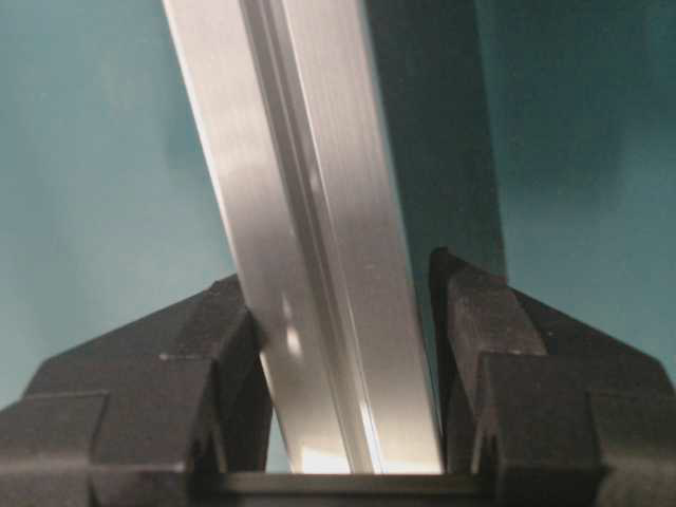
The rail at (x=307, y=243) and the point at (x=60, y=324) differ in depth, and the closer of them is the rail at (x=307, y=243).
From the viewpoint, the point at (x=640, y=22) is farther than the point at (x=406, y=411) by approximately 4 cm.
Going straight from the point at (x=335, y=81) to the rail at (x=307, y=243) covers 3 cm.
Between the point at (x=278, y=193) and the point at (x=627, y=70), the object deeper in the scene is the point at (x=627, y=70).
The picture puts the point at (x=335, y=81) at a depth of 10 cm.
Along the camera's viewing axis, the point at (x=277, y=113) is 11 cm out.
